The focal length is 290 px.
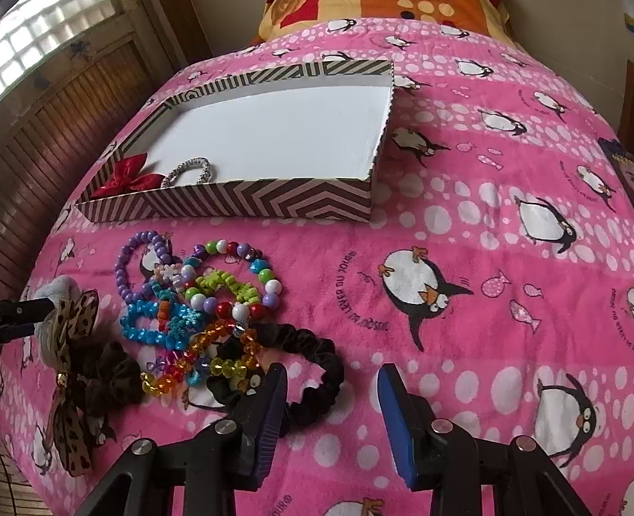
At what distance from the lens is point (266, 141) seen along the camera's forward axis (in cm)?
25.9

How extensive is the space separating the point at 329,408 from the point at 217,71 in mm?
575

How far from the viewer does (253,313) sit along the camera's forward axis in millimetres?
149

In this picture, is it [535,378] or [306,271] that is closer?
[535,378]

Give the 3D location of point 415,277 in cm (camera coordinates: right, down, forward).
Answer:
(5.5, 1.0, 15.4)

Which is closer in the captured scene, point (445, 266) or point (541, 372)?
point (541, 372)

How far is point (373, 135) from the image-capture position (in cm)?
23.4

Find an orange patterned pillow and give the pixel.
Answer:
[371, 1]

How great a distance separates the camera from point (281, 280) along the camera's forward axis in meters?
0.169

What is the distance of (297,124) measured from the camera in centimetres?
26.7

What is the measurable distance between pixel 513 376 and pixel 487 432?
0.106 feet

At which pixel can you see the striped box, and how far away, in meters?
[231,201], 0.190 meters

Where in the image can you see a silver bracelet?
(189,170)

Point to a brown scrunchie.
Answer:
[106,374]

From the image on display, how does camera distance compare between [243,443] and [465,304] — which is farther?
[465,304]

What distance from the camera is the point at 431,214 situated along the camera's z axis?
177 mm

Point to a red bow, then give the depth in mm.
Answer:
(126, 181), 257 mm

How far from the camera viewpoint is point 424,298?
14.6 cm

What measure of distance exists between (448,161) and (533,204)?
2.95 inches

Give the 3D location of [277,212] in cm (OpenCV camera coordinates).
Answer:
(-2.6, -3.1, 19.1)

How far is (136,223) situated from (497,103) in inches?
16.05

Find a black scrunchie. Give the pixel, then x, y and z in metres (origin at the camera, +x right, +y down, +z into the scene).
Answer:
(319, 350), at (0.001, 0.044, 0.132)

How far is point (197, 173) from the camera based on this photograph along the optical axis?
25.4cm
